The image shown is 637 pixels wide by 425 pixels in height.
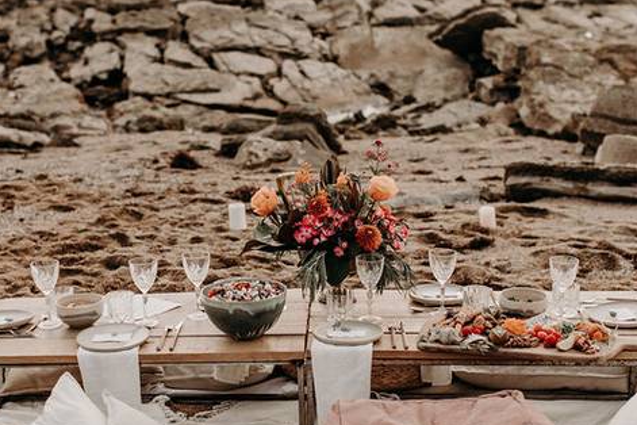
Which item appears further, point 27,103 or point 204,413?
point 27,103

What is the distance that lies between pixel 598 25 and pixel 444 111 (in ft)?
15.0

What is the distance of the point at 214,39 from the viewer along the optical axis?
13.8 metres

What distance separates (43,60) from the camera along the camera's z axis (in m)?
13.7

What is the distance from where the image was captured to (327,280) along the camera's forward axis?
438 centimetres

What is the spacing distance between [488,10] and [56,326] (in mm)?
10045

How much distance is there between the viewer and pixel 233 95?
12.5 metres

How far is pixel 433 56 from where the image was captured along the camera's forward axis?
44.7 feet

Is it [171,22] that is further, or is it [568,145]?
[171,22]

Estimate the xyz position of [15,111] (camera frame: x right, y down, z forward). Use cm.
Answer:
(-324, -108, 1140)

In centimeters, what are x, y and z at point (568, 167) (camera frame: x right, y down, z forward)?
(196, -36, 846)

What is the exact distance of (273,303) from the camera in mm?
4285

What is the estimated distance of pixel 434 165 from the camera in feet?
31.5

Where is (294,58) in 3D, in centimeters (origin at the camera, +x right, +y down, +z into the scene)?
(-31, -195, 1362)

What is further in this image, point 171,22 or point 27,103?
point 171,22

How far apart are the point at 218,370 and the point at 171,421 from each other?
0.39 metres

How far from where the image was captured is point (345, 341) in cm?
412

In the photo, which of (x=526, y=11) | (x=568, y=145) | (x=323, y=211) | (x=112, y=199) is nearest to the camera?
(x=323, y=211)

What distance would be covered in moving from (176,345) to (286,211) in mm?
701

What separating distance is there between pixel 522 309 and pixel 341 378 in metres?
0.84

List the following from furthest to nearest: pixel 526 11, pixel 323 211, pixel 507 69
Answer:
1. pixel 526 11
2. pixel 507 69
3. pixel 323 211

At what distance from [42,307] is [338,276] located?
142cm

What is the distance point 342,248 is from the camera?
4.32 metres
